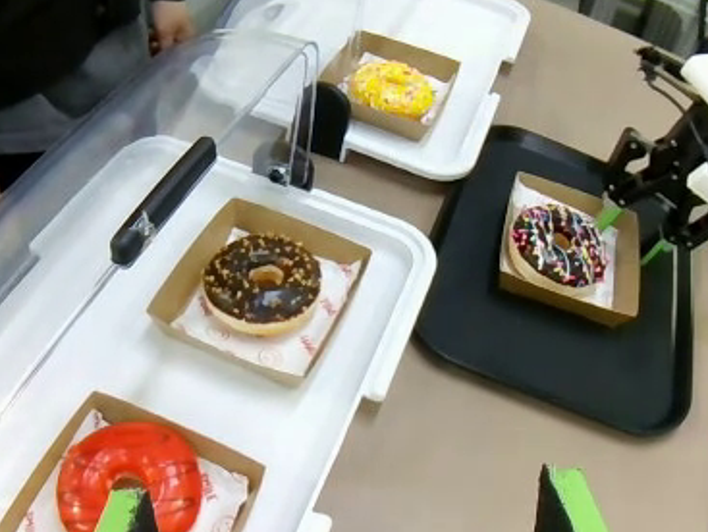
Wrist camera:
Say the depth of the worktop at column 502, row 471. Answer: 490 millimeters
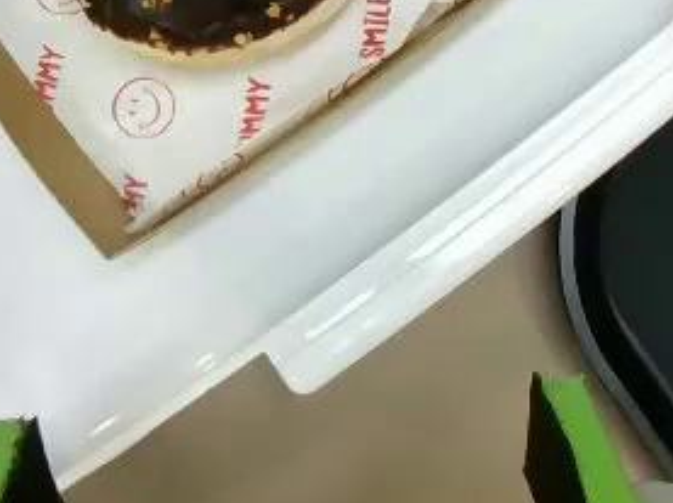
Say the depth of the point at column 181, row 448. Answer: 243 millimeters
